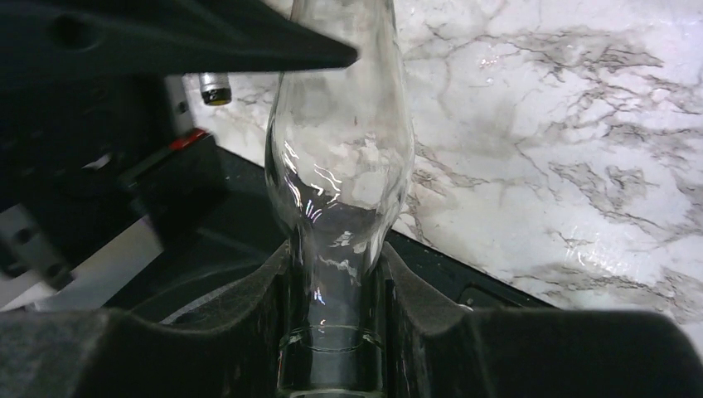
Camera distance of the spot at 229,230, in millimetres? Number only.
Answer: 186
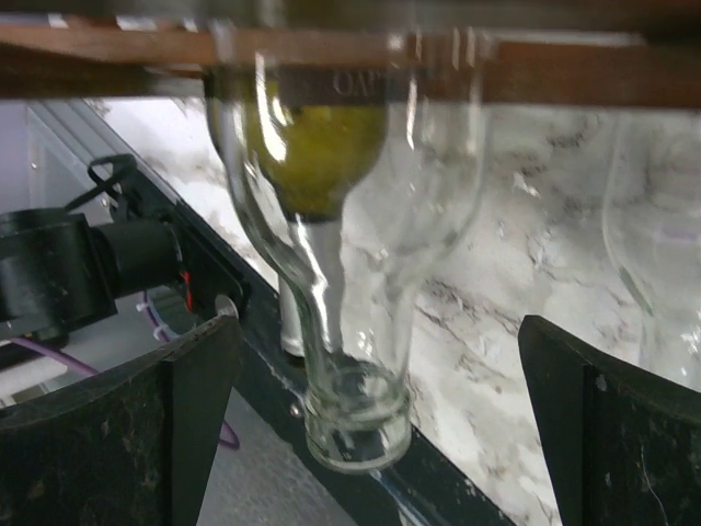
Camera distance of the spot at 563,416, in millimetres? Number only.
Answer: 106
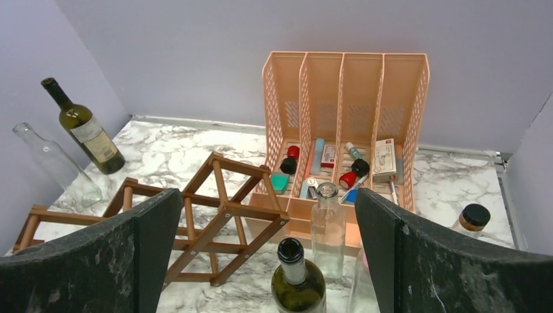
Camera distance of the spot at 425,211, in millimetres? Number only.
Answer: 645
